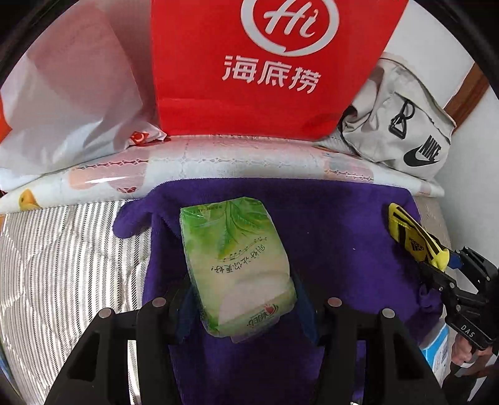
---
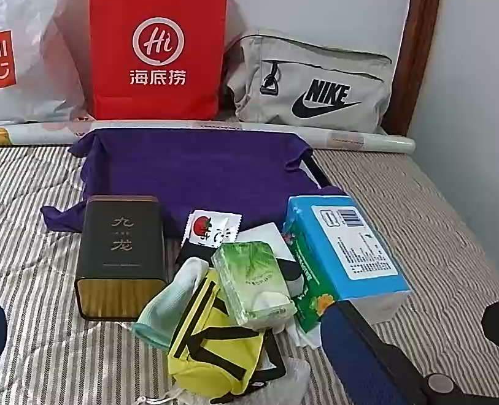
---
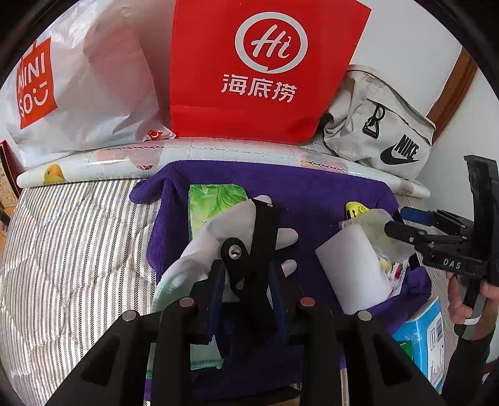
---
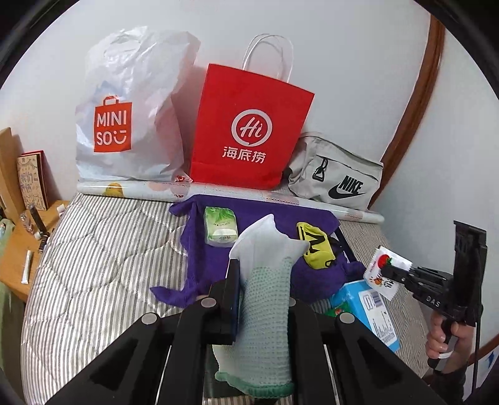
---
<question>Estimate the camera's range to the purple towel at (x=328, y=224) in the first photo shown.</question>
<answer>The depth of the purple towel at (x=328, y=224) in the first photo shown is 0.185 m.</answer>
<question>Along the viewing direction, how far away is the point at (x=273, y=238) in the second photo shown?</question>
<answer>The depth of the point at (x=273, y=238) in the second photo shown is 0.387 m.</answer>
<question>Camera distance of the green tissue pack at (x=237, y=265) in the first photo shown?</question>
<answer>The green tissue pack at (x=237, y=265) in the first photo shown appears at a camera distance of 0.098 m.</answer>
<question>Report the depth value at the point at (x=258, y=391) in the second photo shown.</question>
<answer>The photo places the point at (x=258, y=391) in the second photo shown at a depth of 0.303 m.</answer>
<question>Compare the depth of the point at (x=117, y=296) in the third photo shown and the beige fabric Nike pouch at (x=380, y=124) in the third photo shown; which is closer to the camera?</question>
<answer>Looking at the point at (x=117, y=296) in the third photo shown and the beige fabric Nike pouch at (x=380, y=124) in the third photo shown, what sits nearer the lens is the point at (x=117, y=296) in the third photo shown.</answer>
